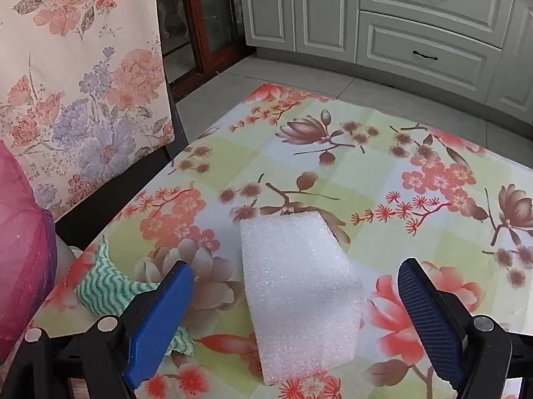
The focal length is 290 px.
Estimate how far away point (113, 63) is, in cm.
40.9
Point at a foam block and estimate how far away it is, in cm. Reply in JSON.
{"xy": [302, 302], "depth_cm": 12.0}
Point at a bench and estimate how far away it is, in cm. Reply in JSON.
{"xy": [461, 255], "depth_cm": 18.5}
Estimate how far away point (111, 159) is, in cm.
47.5
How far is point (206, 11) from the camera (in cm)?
160.5
